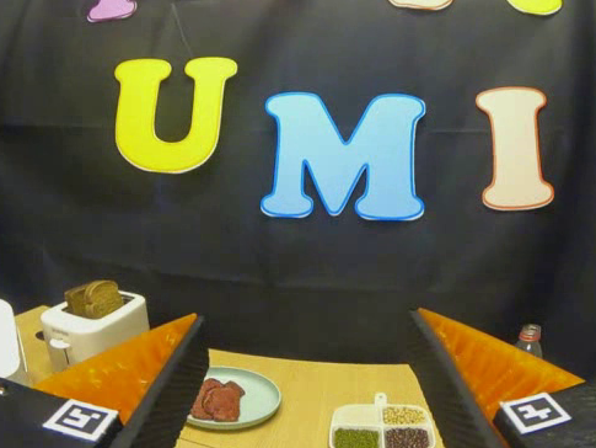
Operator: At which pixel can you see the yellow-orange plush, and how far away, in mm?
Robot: The camera can't see the yellow-orange plush from here.
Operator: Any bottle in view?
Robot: Yep.
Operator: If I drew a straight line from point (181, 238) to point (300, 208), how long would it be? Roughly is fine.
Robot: Somewhere around 292 millimeters.
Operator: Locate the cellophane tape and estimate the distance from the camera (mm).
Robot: I don't see the cellophane tape anywhere in the frame.
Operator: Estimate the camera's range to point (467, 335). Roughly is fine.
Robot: I'd say 126 millimeters.
